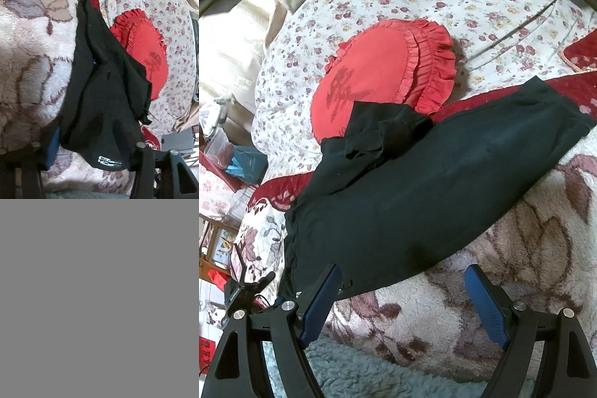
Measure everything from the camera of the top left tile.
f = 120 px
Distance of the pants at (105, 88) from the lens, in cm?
Approx. 19.8 cm.
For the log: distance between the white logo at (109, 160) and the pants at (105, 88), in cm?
Approx. 12.0 cm.
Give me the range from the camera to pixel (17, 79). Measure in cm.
Approx. 8.1 cm.
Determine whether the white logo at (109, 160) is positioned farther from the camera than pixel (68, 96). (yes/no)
Yes.
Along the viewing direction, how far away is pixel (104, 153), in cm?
Approx. 16.1 cm.
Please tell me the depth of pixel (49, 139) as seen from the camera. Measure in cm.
Approx. 8.2 cm.
